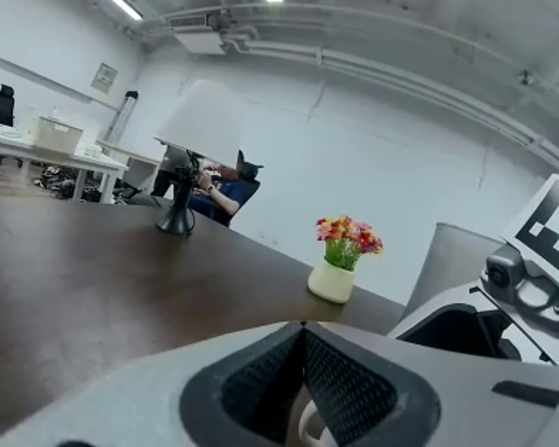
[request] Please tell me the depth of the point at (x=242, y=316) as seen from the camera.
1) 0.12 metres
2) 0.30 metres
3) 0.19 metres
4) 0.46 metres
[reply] 2
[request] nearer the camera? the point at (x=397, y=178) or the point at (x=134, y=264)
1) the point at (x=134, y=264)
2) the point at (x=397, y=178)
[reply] 1
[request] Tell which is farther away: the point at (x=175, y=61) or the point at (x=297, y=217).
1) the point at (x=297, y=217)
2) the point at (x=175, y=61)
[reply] 2
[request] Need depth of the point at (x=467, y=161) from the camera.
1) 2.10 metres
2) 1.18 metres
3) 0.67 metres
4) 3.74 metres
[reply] 1
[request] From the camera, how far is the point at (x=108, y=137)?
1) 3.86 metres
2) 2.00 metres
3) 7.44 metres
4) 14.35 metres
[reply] 1
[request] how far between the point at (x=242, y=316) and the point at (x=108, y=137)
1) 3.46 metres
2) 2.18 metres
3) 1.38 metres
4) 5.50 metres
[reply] 4
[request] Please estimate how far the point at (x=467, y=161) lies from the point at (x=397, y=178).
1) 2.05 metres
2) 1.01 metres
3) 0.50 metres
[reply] 2
